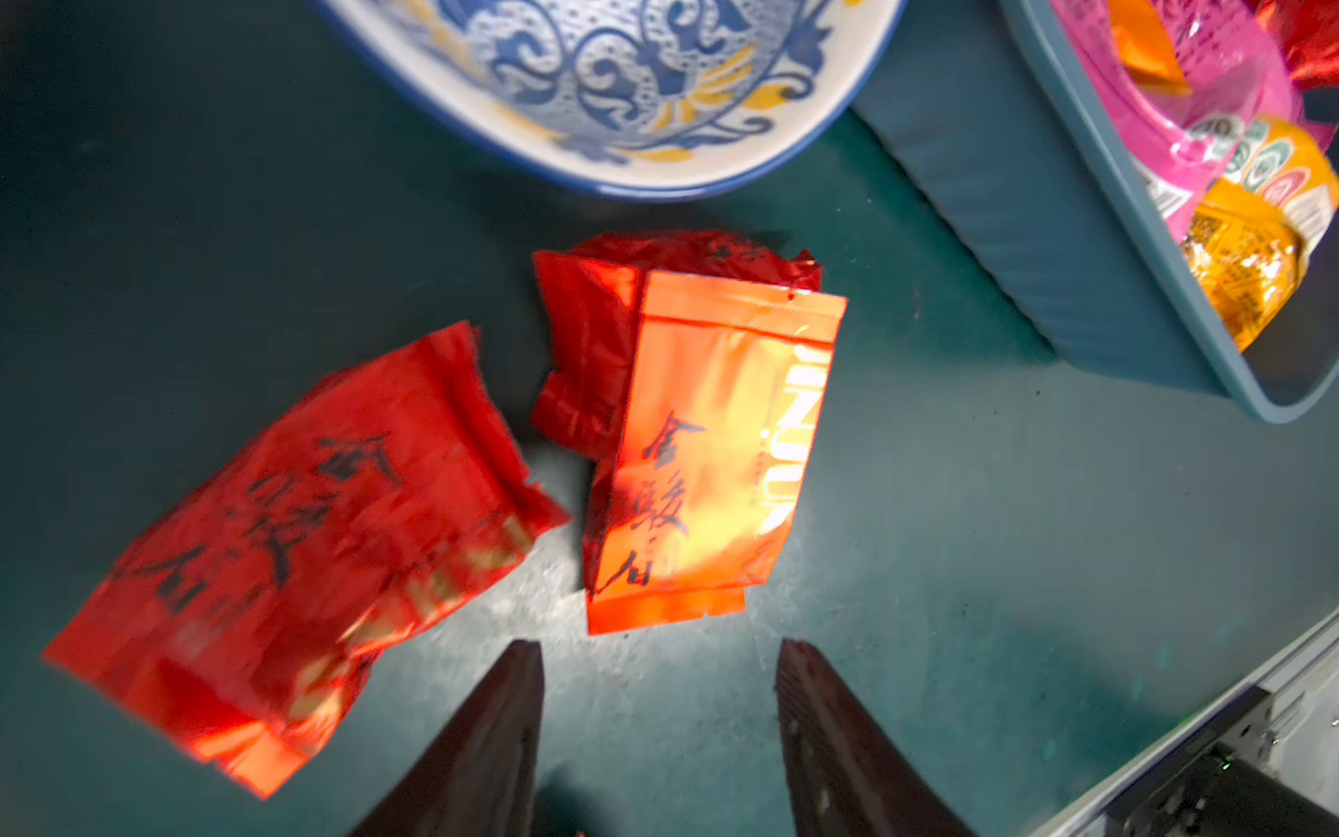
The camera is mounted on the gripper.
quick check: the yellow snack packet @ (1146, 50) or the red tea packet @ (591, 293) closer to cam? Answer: The red tea packet.
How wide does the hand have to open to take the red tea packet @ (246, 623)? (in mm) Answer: 49 millimetres.
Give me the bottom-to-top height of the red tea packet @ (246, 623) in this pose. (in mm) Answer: 29 millimetres.
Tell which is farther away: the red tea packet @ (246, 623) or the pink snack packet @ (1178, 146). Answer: The pink snack packet.
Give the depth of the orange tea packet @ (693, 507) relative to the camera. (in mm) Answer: 124 millimetres.
